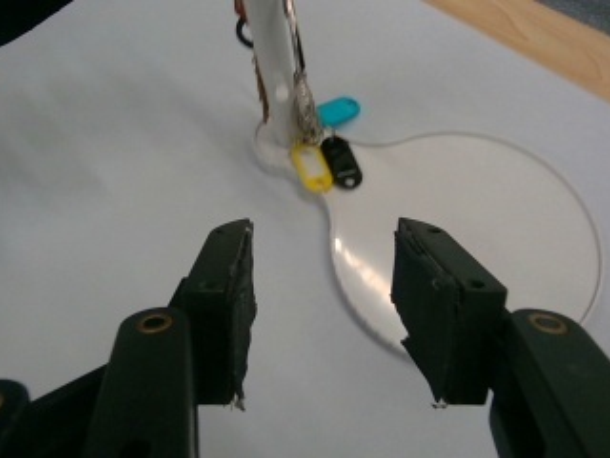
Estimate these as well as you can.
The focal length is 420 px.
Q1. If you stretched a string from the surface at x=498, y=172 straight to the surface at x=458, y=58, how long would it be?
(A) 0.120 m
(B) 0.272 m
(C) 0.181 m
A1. A

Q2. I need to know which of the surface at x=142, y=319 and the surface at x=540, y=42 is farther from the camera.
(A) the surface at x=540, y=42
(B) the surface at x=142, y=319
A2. A

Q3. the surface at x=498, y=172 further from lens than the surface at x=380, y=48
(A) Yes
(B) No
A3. B

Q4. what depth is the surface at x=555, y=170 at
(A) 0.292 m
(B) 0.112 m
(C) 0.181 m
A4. A

